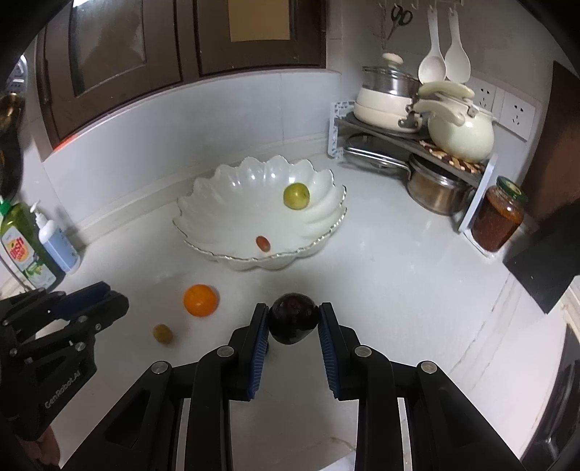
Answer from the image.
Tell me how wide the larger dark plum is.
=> 2.9 cm
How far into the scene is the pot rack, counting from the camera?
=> 37.7 cm
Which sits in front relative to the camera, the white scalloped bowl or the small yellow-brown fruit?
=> The small yellow-brown fruit
